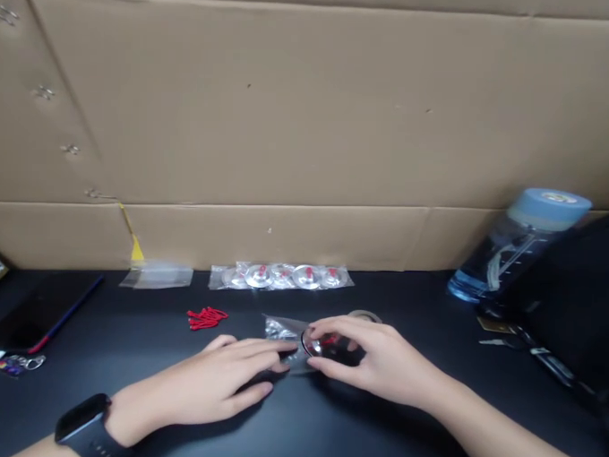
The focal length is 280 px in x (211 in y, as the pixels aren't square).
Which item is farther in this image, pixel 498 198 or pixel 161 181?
pixel 498 198

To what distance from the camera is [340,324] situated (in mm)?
302

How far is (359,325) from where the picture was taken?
0.294 m

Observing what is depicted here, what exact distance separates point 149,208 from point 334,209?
27.7cm

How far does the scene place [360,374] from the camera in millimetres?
274

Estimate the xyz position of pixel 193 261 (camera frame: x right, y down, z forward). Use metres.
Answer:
(-0.197, 0.078, 0.484)

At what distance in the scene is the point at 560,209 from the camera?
363 mm

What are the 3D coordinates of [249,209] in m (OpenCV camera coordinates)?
(-0.085, -0.037, 0.425)

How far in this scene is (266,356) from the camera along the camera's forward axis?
307 mm

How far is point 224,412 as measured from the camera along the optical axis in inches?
9.98

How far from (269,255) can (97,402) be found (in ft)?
1.060

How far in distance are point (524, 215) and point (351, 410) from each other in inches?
15.02

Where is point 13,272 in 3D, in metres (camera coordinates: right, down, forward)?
(-0.504, 0.100, 0.450)

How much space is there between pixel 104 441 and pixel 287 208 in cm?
37.3

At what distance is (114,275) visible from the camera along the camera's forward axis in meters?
0.460

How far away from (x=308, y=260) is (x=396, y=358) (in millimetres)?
271

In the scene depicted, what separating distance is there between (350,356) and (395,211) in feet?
0.933

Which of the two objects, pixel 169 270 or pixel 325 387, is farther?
pixel 169 270

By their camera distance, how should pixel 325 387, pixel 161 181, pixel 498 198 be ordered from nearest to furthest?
pixel 325 387
pixel 161 181
pixel 498 198

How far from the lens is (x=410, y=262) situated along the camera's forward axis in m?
0.539

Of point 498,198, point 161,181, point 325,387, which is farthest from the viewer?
point 498,198

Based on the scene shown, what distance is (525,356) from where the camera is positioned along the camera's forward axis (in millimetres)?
398
